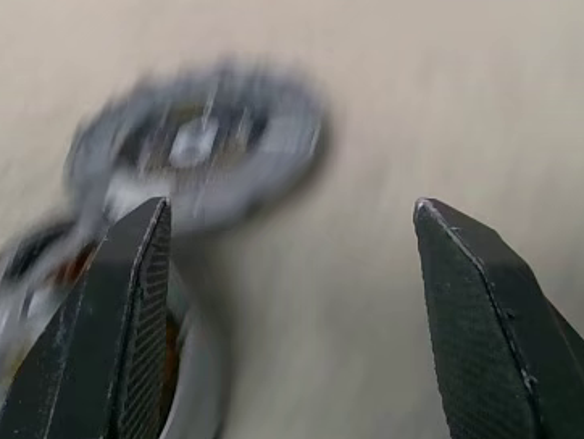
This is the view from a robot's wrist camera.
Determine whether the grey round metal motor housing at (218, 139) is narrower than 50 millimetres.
no

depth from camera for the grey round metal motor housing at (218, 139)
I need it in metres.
About 0.210 metres.

